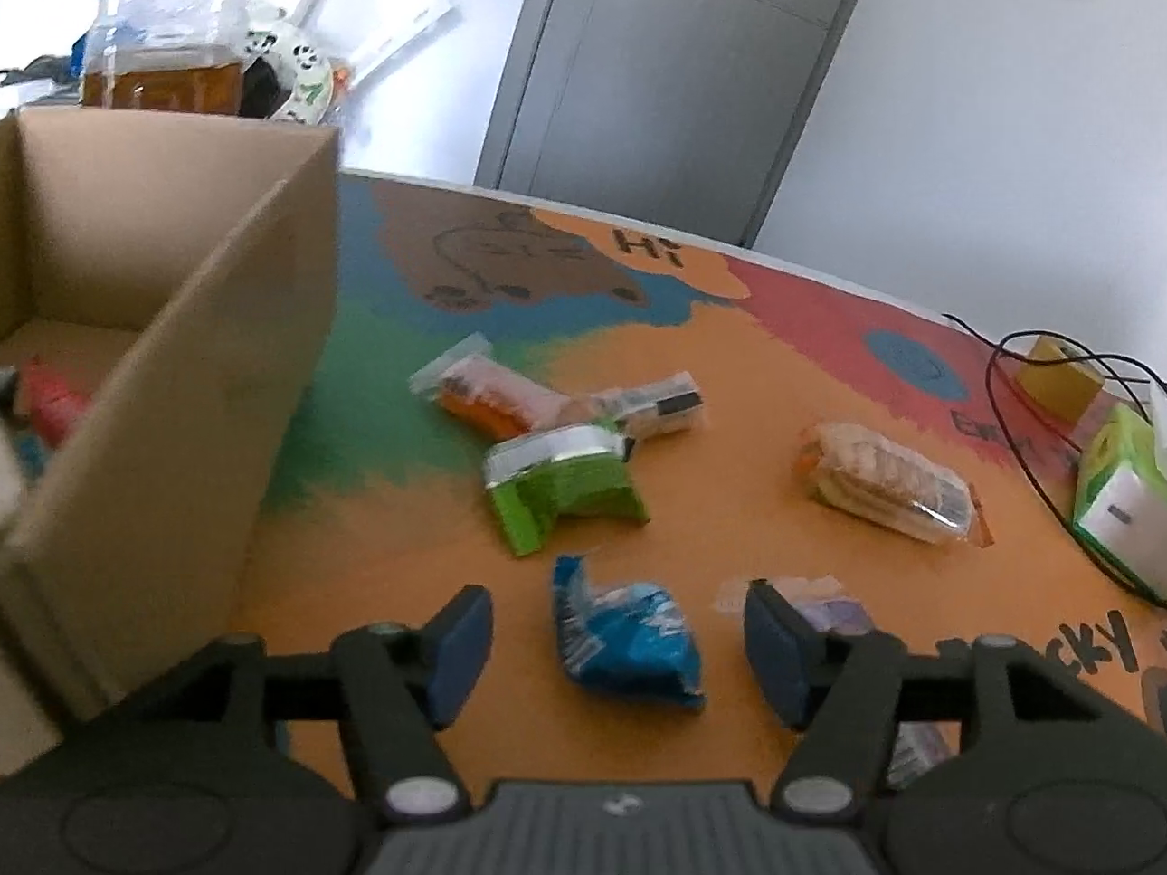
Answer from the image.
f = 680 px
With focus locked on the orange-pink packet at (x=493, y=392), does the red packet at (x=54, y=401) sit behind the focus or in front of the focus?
in front of the focus
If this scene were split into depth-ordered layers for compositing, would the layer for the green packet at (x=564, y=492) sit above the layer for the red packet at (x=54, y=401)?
no
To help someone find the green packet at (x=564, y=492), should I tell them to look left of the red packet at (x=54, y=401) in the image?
no
